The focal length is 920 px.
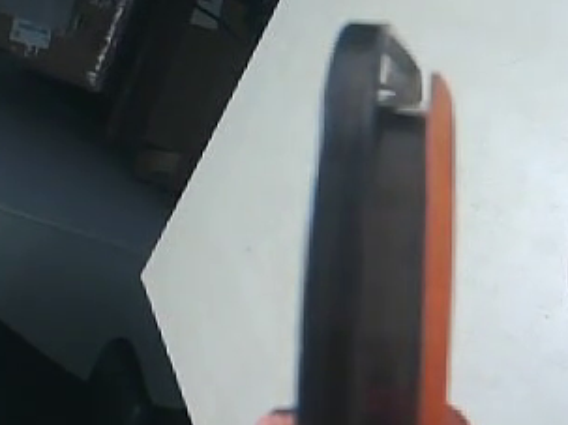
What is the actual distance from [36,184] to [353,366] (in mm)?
1788

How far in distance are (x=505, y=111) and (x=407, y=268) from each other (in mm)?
462

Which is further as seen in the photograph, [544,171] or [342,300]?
[544,171]

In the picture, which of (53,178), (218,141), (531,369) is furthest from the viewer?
(53,178)

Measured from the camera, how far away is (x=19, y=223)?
1.626 m

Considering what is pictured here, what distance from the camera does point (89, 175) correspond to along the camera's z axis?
199.4cm

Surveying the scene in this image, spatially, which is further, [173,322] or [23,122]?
[23,122]

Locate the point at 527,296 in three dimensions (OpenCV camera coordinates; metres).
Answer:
(0.120, 0.042, 0.447)

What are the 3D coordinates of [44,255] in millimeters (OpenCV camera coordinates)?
(-411, 75, 1637)

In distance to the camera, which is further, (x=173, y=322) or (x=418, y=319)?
(x=173, y=322)

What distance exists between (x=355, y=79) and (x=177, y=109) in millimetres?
1889

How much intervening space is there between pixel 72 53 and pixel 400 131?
6.500 ft

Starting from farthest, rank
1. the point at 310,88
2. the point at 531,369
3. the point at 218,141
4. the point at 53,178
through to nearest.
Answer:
the point at 53,178
the point at 218,141
the point at 310,88
the point at 531,369

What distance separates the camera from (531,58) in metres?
0.516

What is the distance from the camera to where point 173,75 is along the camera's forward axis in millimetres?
1932

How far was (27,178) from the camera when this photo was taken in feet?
5.915

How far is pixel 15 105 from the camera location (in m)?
2.204

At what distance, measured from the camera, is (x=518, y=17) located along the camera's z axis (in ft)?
1.776

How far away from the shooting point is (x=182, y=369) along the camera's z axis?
78.9 centimetres

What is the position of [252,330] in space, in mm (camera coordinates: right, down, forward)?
(-24, 90, 703)

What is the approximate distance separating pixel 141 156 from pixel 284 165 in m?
1.292

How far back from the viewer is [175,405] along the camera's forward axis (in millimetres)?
1131

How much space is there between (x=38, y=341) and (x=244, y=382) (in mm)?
1013
